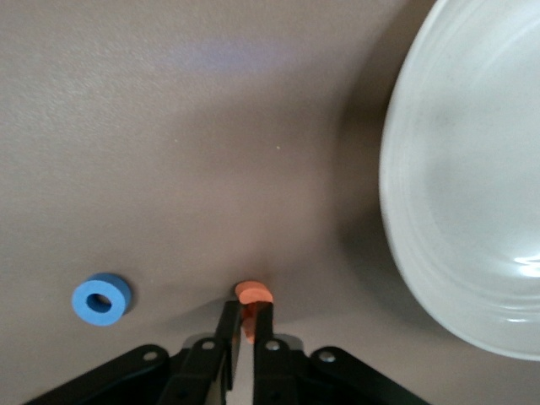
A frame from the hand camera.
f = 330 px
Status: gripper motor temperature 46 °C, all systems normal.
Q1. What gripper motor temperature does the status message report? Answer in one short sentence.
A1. The gripper motor temperature is 46 °C.

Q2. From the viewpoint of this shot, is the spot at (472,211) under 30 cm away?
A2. Yes.

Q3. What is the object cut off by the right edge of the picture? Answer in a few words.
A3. A round white dish

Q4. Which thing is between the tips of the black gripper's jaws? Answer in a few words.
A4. A small orange object

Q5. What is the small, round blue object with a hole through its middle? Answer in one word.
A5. Ring

